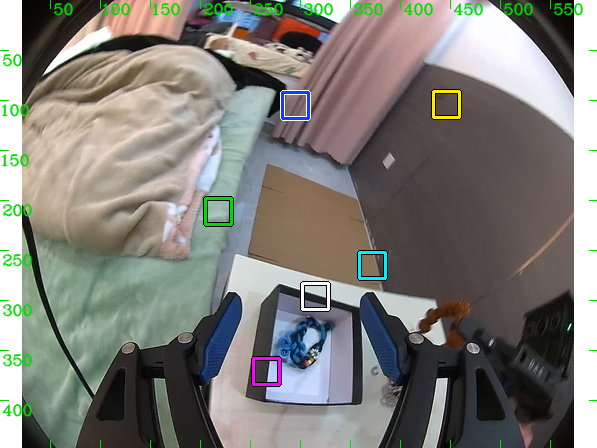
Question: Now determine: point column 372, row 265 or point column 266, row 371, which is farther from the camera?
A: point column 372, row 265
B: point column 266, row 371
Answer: A

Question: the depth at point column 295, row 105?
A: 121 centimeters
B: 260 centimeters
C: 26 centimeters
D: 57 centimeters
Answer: A

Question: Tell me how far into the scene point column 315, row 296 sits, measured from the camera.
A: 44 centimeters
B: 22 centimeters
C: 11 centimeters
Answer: B

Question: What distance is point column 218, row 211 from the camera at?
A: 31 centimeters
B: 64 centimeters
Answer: A

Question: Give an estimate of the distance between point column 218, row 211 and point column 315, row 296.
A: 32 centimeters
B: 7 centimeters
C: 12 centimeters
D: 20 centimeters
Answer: D

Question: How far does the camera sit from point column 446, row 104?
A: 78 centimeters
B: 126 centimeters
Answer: A

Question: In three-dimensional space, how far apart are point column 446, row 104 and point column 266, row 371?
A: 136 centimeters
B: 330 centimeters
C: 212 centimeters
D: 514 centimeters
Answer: A

